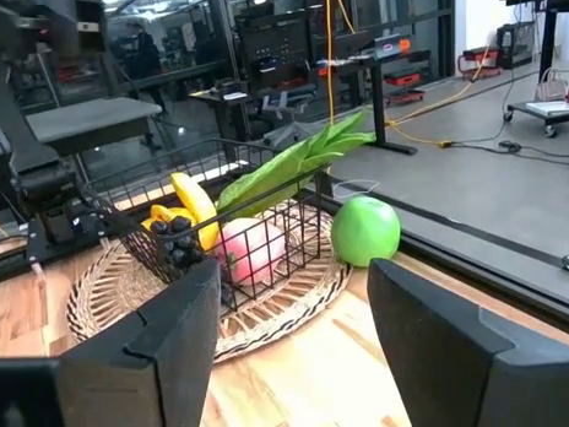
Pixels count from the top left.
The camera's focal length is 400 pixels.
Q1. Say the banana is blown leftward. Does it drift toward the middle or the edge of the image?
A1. the edge

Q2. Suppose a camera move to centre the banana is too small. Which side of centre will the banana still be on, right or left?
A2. left

